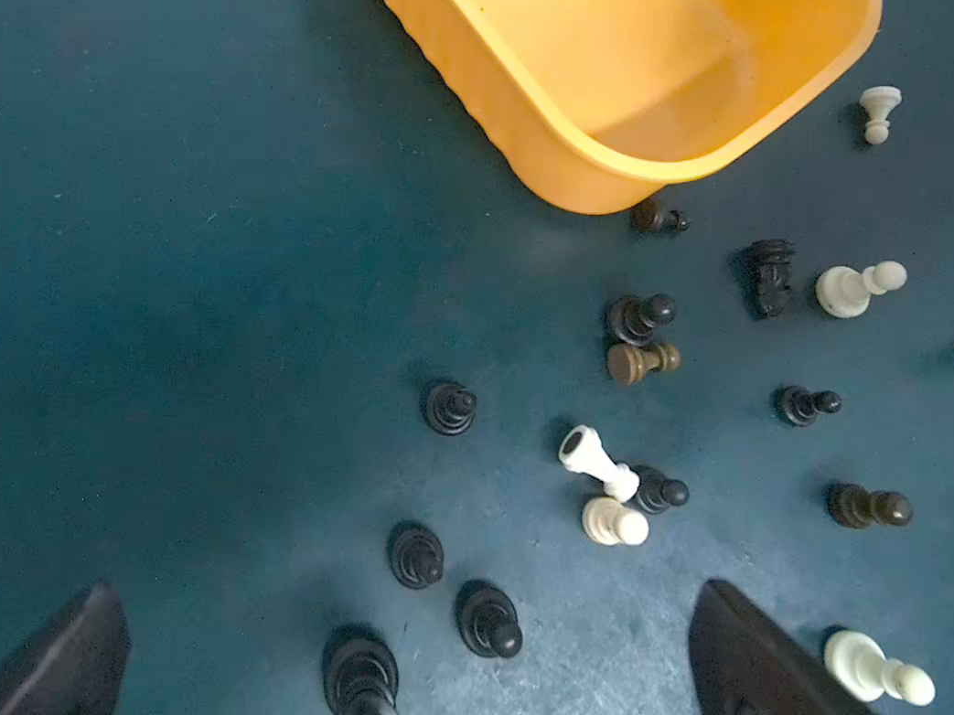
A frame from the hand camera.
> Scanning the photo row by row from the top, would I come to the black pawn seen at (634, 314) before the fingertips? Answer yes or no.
Yes.
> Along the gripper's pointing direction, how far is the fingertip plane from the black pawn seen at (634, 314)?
151 mm.
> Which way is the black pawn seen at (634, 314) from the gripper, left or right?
Right.
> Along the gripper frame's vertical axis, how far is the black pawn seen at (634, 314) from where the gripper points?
33 mm down.
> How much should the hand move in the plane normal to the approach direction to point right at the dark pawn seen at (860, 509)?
174 mm to the right / 90 mm down.
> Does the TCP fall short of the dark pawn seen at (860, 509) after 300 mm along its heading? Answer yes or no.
No.
